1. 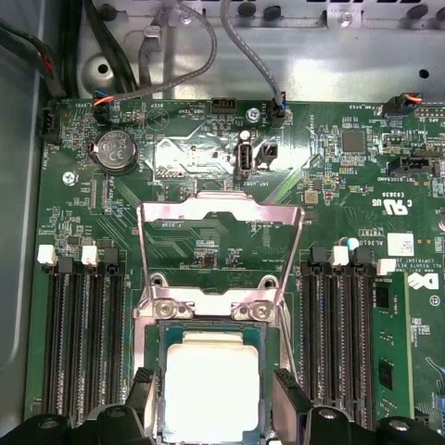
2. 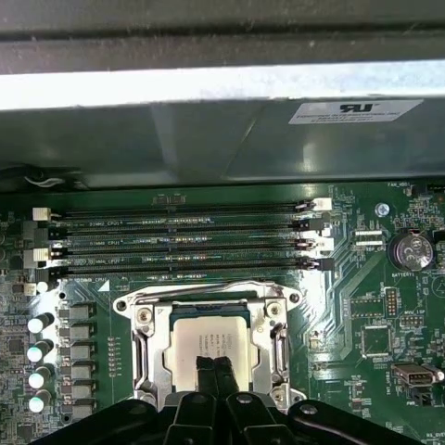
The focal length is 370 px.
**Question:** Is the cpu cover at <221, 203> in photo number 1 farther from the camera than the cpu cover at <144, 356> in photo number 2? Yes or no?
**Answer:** no

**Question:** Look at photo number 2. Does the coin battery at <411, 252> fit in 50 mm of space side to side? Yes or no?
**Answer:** yes

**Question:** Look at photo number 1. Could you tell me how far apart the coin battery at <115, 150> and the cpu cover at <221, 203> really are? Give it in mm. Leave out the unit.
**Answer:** 79

